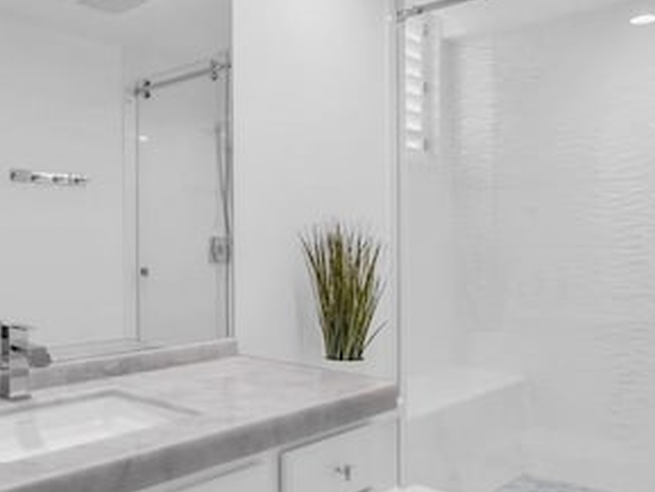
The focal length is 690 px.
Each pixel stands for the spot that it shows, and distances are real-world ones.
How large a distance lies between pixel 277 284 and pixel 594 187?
1567 mm

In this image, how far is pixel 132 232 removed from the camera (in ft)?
5.77

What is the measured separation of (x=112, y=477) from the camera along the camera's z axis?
3.13 ft

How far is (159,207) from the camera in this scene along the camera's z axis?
1.82 m

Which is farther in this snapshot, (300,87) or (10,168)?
(300,87)

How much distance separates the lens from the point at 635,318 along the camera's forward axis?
2.96m

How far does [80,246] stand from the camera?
1.63m

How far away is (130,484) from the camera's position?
98cm

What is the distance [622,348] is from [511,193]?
2.55 ft

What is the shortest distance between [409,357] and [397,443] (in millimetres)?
442

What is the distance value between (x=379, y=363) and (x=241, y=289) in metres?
0.72

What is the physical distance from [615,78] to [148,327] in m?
2.20

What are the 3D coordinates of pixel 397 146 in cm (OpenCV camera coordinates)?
(25, -37, 266)

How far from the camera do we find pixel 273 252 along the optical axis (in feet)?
6.89

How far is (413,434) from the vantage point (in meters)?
2.65

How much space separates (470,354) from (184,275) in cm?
173

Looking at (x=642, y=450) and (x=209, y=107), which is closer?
(x=209, y=107)

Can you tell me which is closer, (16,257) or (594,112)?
(16,257)

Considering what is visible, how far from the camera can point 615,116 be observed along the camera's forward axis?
297 centimetres

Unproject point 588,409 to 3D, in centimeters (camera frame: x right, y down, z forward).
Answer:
(108, 69, 306)

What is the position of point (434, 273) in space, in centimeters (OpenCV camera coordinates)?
(45, 12, 312)

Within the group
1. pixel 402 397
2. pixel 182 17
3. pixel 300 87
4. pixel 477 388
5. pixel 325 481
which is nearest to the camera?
pixel 325 481

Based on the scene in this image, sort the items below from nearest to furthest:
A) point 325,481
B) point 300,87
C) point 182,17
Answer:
point 325,481
point 182,17
point 300,87
